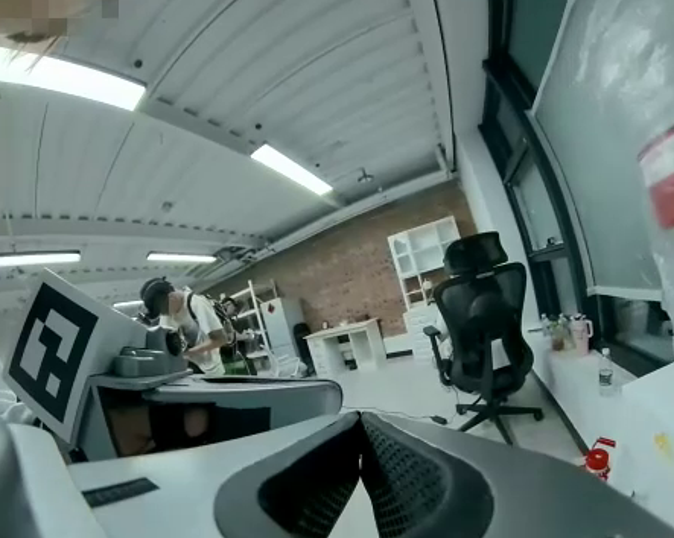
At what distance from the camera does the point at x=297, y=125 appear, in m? 2.148 meters
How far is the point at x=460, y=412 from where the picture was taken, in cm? 135.0 centimeters
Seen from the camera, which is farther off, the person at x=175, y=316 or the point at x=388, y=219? the point at x=388, y=219
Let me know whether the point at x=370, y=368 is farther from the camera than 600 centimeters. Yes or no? no
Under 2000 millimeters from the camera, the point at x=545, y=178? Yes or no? yes
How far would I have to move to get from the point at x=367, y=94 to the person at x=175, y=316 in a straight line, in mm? 2399 millimeters
